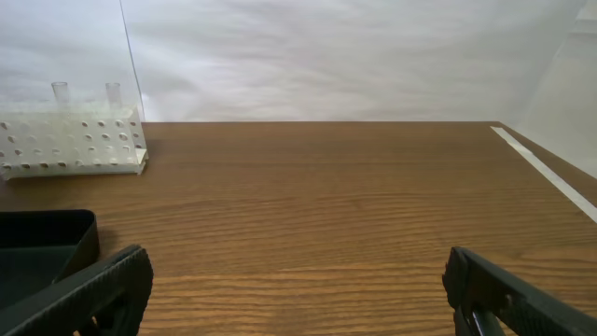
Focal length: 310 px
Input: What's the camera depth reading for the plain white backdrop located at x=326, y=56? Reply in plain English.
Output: From the viewpoint of this photo, the plain white backdrop located at x=326, y=56 is 22.6 inches away.
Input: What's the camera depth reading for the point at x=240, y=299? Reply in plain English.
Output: From the viewpoint of this photo, the point at x=240, y=299 is 11.1 inches away.
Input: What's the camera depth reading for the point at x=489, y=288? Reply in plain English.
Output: From the viewpoint of this photo, the point at x=489, y=288 is 3.0 inches away.
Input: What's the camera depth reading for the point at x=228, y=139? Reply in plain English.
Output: From the viewpoint of this photo, the point at x=228, y=139 is 21.8 inches away.
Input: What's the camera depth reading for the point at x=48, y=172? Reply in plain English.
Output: From the viewpoint of this photo, the point at x=48, y=172 is 16.6 inches away.
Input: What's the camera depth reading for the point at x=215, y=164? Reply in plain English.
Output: From the viewpoint of this photo, the point at x=215, y=164 is 18.8 inches away.
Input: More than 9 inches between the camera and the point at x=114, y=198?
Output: Yes
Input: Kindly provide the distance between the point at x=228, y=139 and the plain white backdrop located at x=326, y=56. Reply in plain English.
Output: The actual distance between the point at x=228, y=139 and the plain white backdrop located at x=326, y=56 is close to 9.5 inches.
